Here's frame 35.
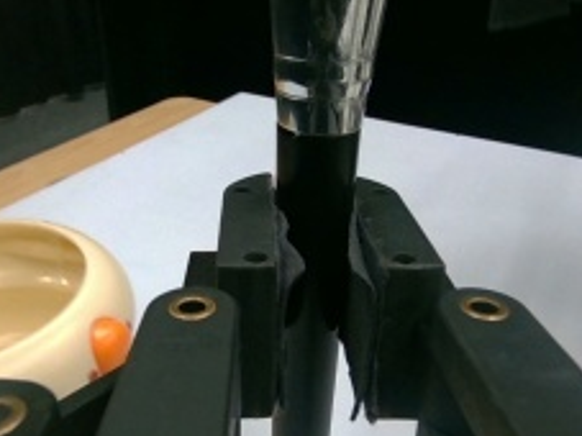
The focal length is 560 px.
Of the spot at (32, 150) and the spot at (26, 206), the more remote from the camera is the spot at (32, 150).
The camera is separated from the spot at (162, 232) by 15.4 inches.
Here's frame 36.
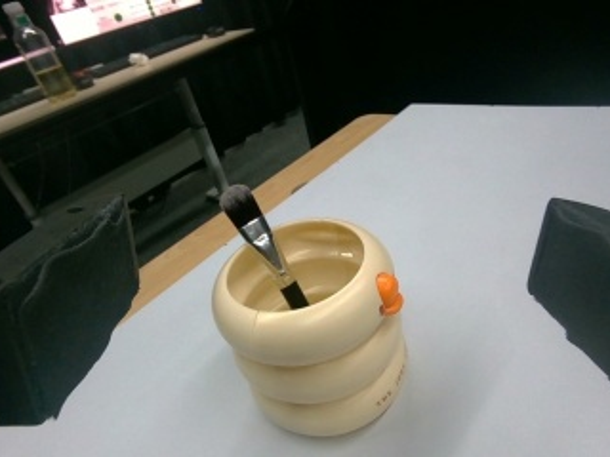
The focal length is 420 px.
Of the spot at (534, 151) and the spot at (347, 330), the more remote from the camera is the spot at (534, 151).
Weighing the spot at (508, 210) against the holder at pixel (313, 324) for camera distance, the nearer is the holder at pixel (313, 324).
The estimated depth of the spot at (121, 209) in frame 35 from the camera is 16.5 inches.
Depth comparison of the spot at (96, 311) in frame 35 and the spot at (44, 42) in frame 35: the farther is the spot at (44, 42) in frame 35.
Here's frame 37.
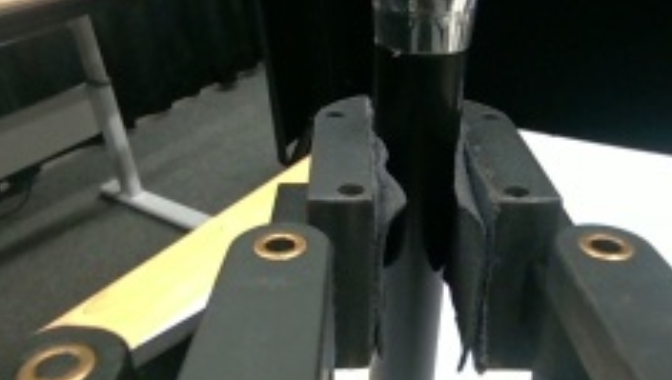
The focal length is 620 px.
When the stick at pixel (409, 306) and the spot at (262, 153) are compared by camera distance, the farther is the spot at (262, 153).
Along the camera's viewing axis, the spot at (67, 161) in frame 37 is 89.4 inches out.
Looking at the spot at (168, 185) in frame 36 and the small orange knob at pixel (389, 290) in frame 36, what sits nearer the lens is the small orange knob at pixel (389, 290) in frame 36.
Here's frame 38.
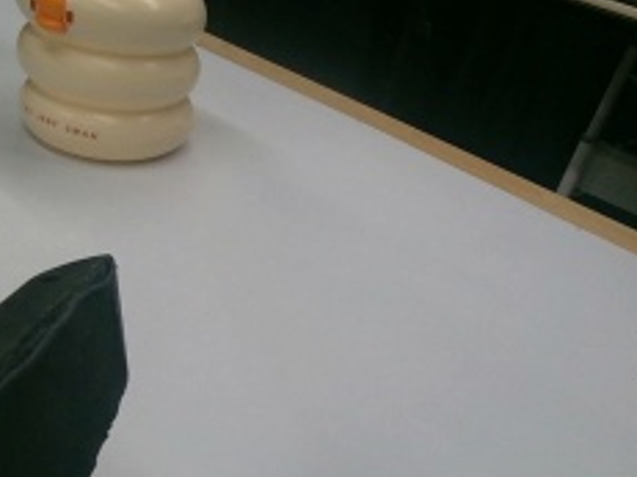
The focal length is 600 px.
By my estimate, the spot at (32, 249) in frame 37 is 69.7 inches from the camera.
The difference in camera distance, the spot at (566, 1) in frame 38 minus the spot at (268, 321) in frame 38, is 31.8 inches.
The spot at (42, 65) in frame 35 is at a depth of 93.6 inches.
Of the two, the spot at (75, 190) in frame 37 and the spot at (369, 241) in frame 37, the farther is the spot at (75, 190) in frame 37.
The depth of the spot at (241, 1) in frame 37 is 104.7 inches.
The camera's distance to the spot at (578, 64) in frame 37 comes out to 32.4 inches.
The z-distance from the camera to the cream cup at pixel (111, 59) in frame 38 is 12.8 inches.
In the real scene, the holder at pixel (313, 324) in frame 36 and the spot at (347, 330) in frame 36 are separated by 0.7 inches, point to point.
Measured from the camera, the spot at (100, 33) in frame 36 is 58.3 inches away.
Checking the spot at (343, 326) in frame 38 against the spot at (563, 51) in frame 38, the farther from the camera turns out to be the spot at (563, 51) in frame 38.
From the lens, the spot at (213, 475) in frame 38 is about 7.8 inches away.
